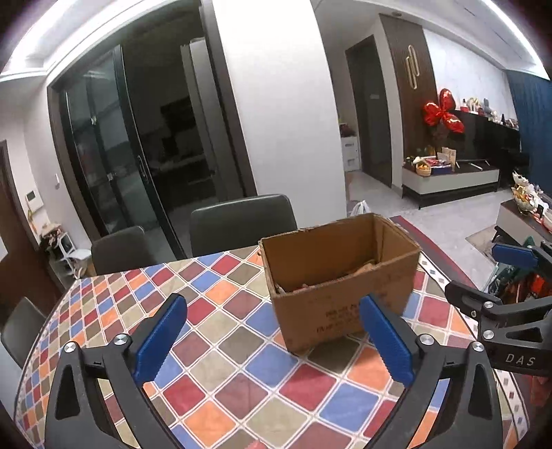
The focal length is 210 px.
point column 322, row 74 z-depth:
0.979 m
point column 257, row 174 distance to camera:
1.288 m
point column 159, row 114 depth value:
1.269 m
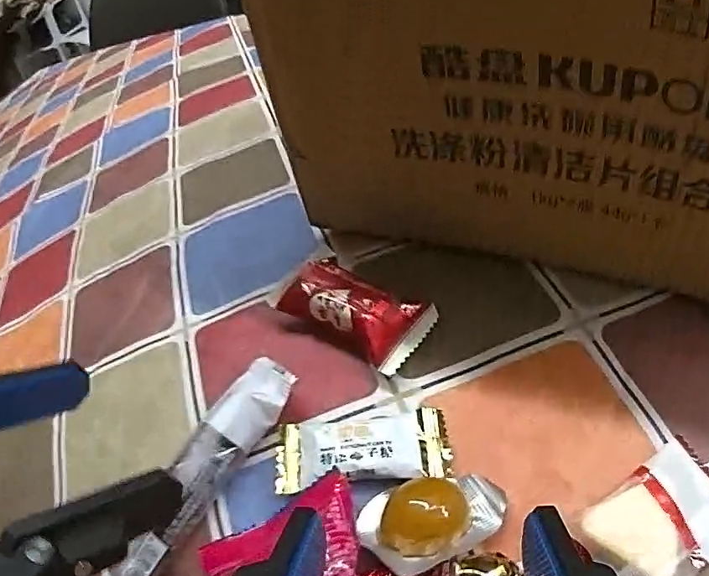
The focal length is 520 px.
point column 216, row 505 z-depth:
0.170 m
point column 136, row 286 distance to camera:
0.266 m
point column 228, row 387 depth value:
0.203 m
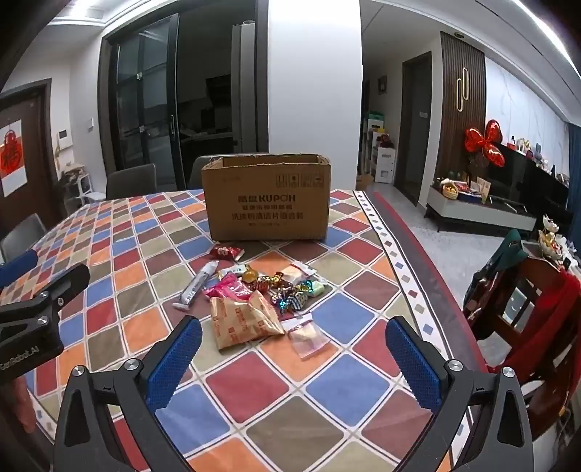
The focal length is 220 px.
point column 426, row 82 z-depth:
1.844 m
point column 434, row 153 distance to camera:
1.972 m
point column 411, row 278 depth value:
0.341 m
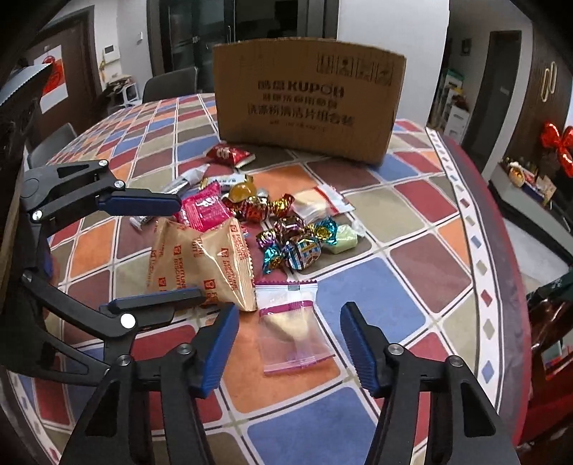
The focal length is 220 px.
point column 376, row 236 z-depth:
0.184 m
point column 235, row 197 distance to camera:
0.192 m
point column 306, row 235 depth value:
0.158 m
